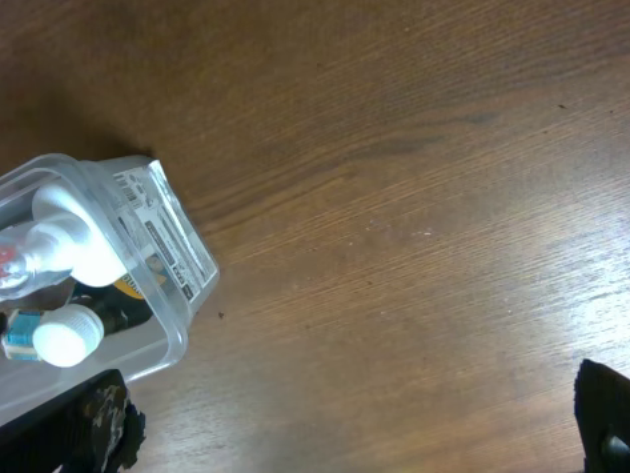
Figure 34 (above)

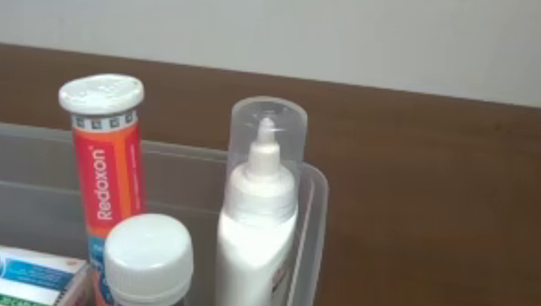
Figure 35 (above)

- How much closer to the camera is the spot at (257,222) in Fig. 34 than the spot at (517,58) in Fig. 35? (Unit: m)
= 0.253
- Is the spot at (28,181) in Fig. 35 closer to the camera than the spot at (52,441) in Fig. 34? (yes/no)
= no
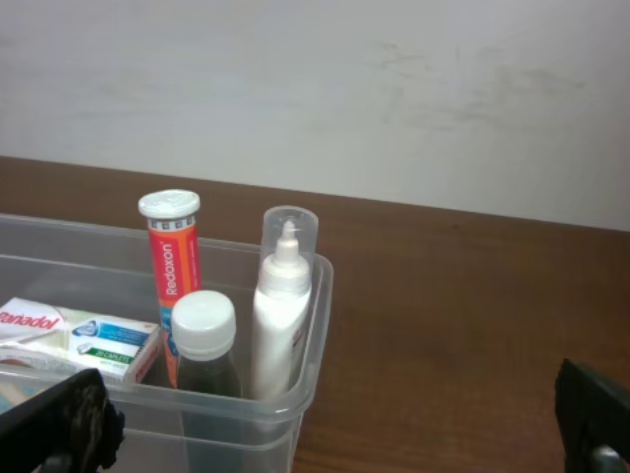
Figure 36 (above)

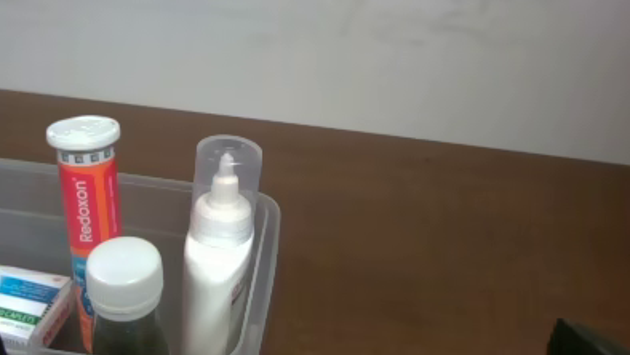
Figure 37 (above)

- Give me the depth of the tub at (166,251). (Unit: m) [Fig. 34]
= 0.272
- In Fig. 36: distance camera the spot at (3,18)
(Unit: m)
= 0.588
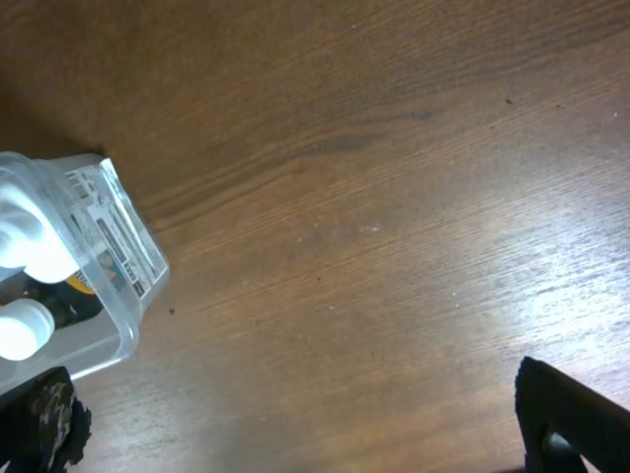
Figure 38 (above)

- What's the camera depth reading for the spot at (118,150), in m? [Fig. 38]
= 0.301
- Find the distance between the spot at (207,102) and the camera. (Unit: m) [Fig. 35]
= 0.575
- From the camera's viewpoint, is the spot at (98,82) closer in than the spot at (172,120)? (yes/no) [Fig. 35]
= yes
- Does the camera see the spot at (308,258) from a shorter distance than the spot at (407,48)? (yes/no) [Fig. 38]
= no
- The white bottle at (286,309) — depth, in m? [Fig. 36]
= 0.238
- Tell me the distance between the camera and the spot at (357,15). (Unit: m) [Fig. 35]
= 0.590
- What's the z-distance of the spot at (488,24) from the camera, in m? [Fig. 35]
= 0.567
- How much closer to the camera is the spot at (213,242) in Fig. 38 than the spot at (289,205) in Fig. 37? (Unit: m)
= 0.149
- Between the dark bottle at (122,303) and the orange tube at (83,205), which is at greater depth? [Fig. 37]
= orange tube
